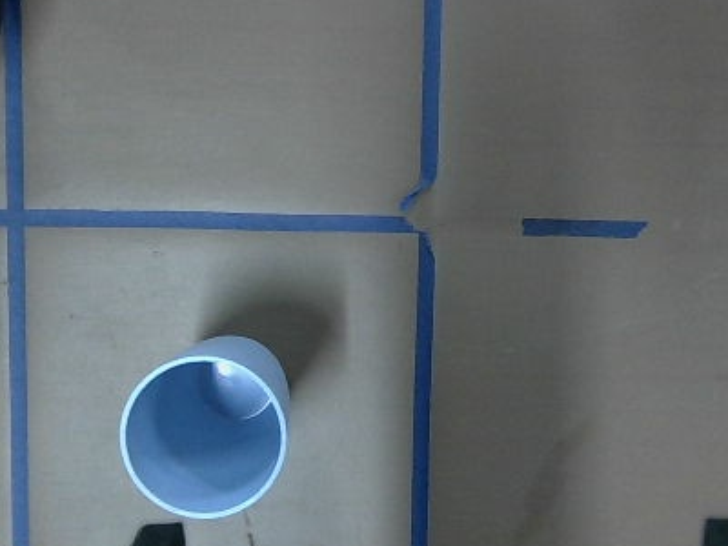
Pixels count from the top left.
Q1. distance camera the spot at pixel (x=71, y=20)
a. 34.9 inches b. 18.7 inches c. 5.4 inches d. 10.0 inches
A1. b

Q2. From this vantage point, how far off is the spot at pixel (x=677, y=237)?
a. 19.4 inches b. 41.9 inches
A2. a

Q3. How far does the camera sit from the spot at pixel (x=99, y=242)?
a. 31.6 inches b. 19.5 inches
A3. b

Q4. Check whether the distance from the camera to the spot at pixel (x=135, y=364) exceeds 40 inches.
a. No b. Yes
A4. a

